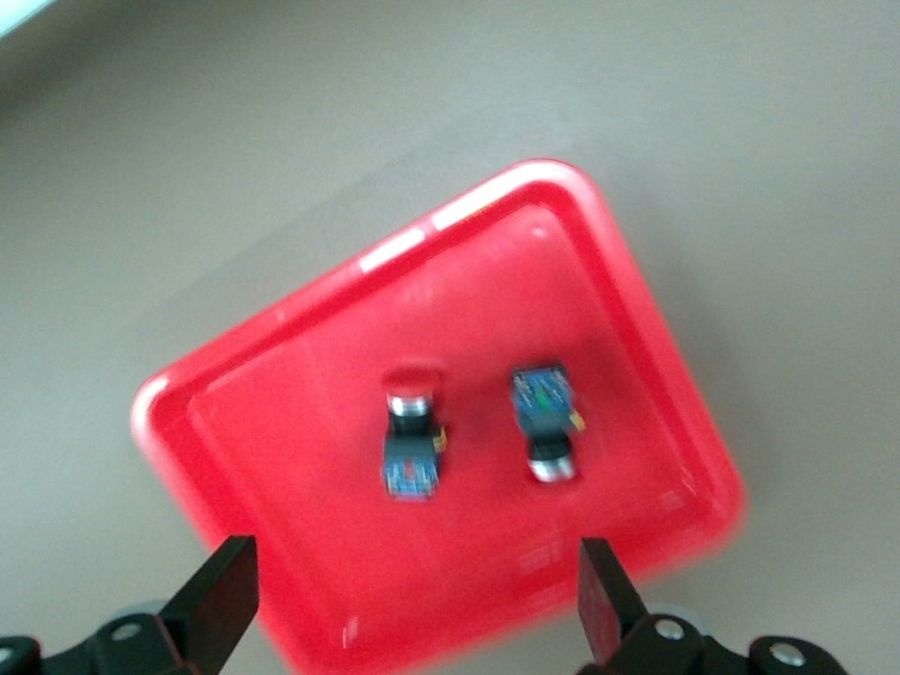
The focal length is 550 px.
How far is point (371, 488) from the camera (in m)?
0.374
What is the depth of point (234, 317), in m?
0.358
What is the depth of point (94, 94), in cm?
33.7
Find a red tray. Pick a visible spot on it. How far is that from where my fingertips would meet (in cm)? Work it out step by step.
Where the fingertips would meet: pixel (420, 549), depth ≈ 16.4 cm
Red tray: pixel (675, 381), depth ≈ 31.4 cm
Forward = object depth - fingertip depth = 31.4 - 16.4 = 15.0 cm
Right of the fingertips ≈ 13.8 cm
Down from the fingertips ≈ -4.0 cm
Distance = sqrt(forward^2 + right^2 + down^2) = sqrt(15.0^2 + 13.8^2 + (-4.0)^2) = 20.8 cm
